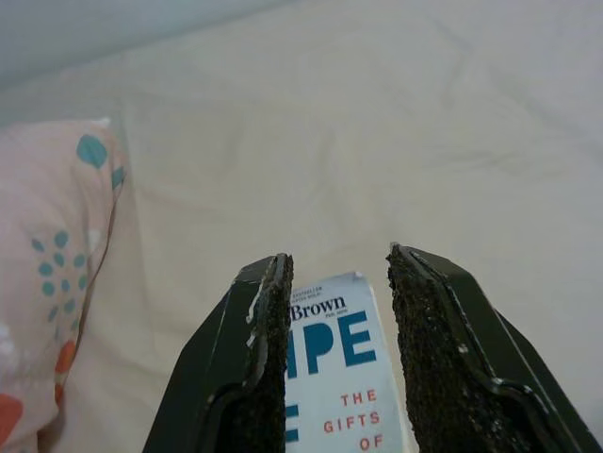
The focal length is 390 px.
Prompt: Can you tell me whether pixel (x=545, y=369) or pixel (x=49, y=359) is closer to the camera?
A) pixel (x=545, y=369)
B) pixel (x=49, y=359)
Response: A) pixel (x=545, y=369)

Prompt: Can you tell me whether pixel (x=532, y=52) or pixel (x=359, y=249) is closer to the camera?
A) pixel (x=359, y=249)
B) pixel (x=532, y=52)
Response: A) pixel (x=359, y=249)

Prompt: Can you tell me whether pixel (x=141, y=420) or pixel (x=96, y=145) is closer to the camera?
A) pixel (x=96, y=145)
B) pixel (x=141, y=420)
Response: B) pixel (x=141, y=420)

